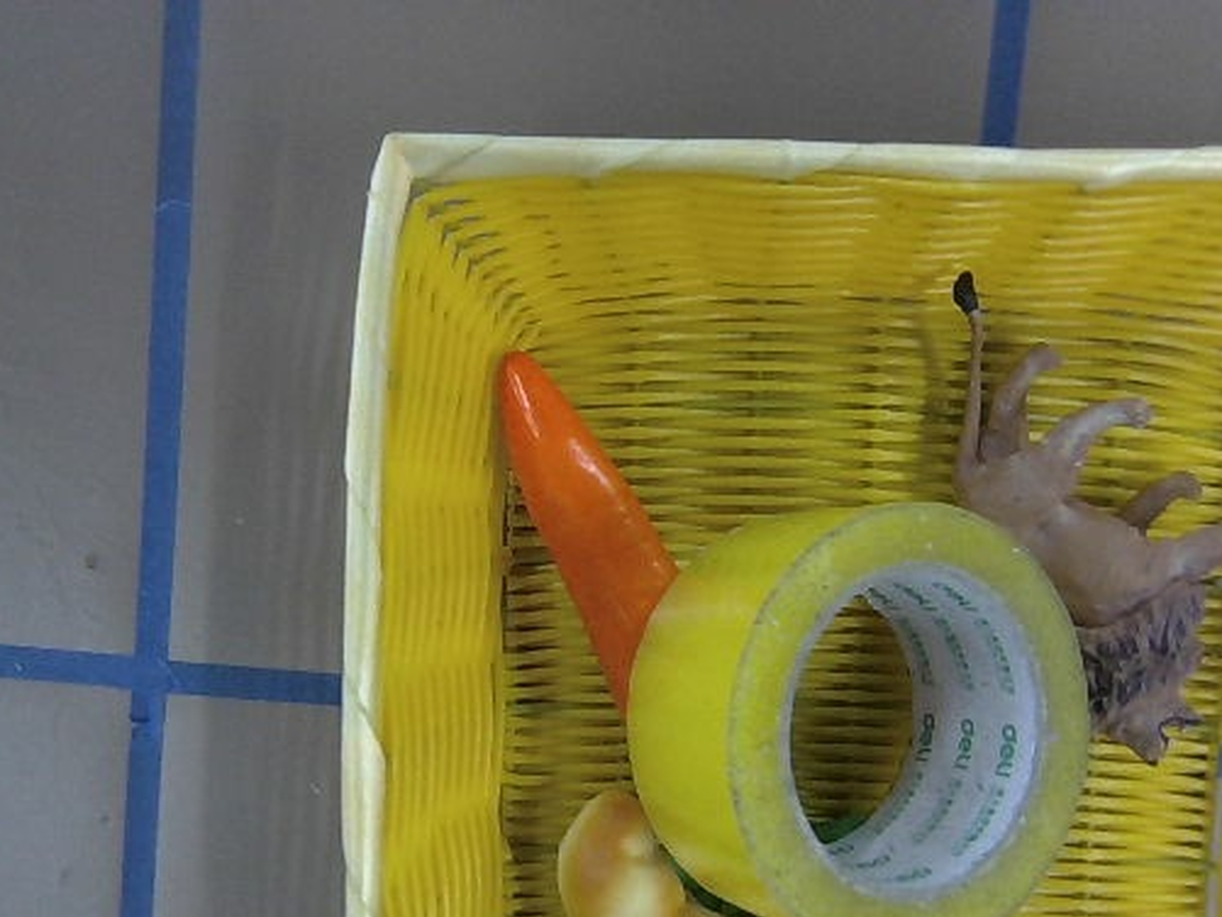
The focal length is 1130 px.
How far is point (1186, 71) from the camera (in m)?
0.328
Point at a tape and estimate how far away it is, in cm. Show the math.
Pixel: (969, 827)
Edge pixels: (633, 757), (1087, 715)
Size in pixels = √((1087 − 633)² + (757 − 715)²) = 456 px
Physical size ≈ 11.7 cm
Depth = focal length × physical size / size in pixels = 1130 × 11.7 / 456 = 29.0 cm
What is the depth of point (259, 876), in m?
0.350
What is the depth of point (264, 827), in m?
0.348
